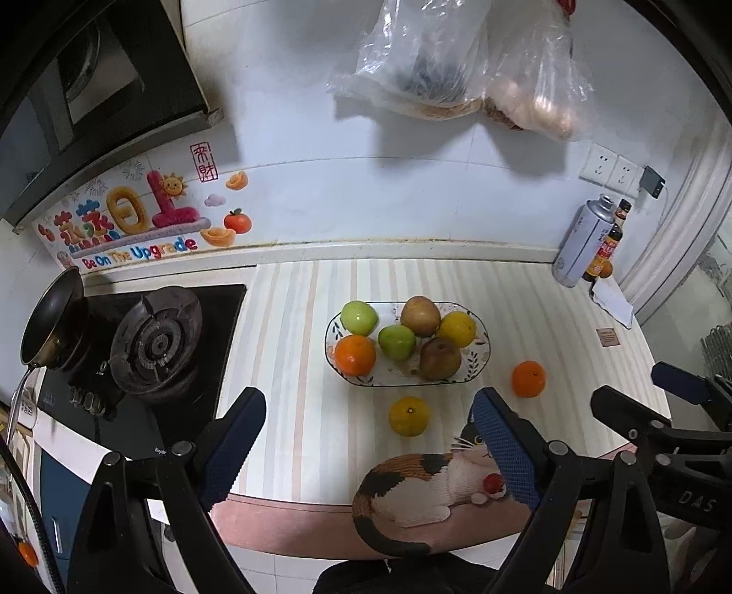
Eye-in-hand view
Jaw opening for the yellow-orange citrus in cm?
For the yellow-orange citrus, the width is 5.9 cm.
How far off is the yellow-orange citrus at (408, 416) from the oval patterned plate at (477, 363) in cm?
The direct distance between the oval patterned plate and the yellow-orange citrus works out to 16.2 cm.
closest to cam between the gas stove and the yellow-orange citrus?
Between the yellow-orange citrus and the gas stove, the nearer to the camera turns out to be the yellow-orange citrus.
